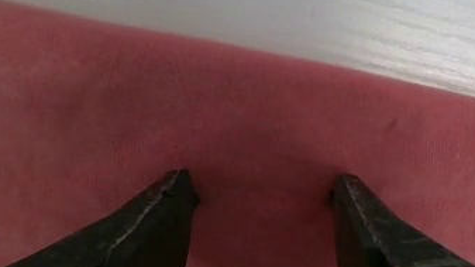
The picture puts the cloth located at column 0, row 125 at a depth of 0.15 meters.
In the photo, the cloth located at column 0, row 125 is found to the left of the gripper.
